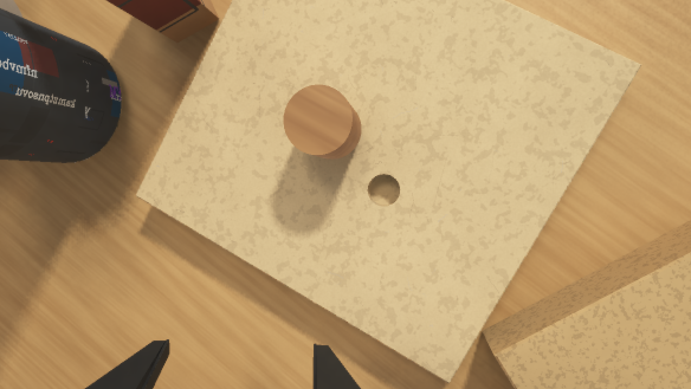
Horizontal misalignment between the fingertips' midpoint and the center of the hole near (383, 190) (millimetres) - 57 mm
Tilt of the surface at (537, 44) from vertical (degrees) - 90°
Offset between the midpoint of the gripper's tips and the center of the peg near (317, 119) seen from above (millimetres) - 68 mm
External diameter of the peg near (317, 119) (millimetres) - 22 mm
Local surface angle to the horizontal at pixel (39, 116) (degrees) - 90°
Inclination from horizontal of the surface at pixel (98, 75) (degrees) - 90°
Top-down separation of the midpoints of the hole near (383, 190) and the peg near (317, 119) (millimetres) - 30 mm
